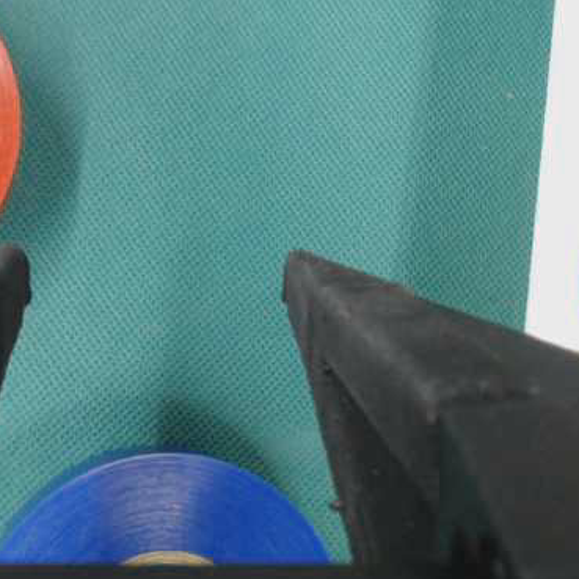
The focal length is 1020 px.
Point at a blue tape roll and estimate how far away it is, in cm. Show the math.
Location: (137, 506)
Opposite edges: (32, 507), (296, 509)
Size in the image = sqrt((296 - 32)**2 + (509 - 507)**2) = 264 px
Physical size ~ 5.3 cm
Depth = focal length * physical size / size in the image = 1020 * 5.3 / 264 = 20.5 cm
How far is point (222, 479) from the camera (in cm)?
20.4
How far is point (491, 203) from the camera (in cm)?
23.9
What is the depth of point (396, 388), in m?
0.10
